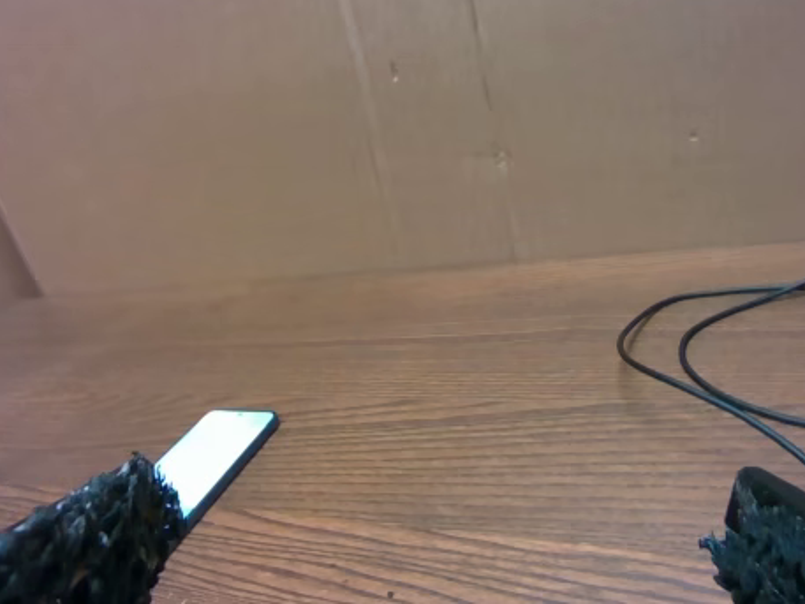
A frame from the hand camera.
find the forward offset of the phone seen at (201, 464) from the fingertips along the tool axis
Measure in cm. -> 25.6 cm
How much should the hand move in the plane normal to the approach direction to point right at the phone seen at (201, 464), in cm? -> 18.9 cm to the left, then 22.6 cm down
